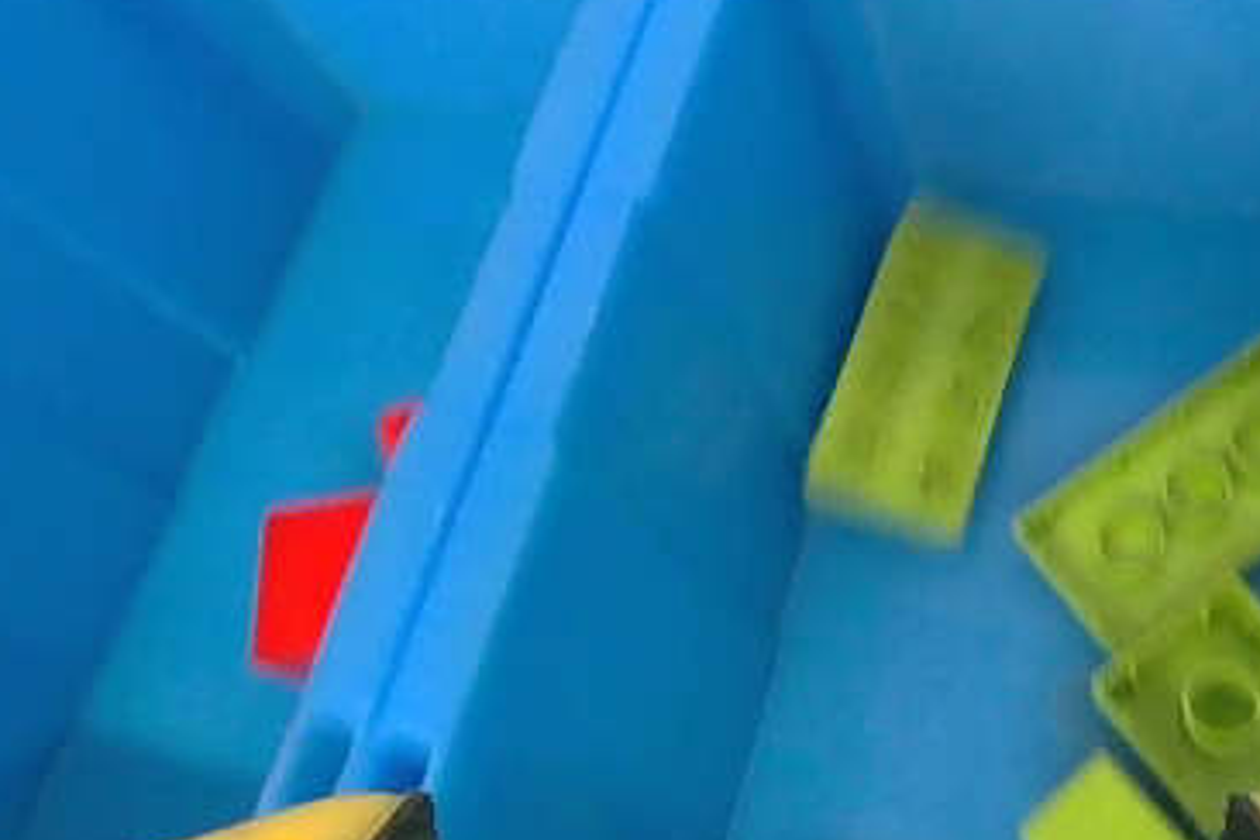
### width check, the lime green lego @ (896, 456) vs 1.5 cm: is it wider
yep

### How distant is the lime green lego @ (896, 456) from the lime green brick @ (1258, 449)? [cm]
6.8 cm

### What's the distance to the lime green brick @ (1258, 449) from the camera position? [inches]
10.0 in

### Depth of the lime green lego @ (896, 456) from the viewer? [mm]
263 mm

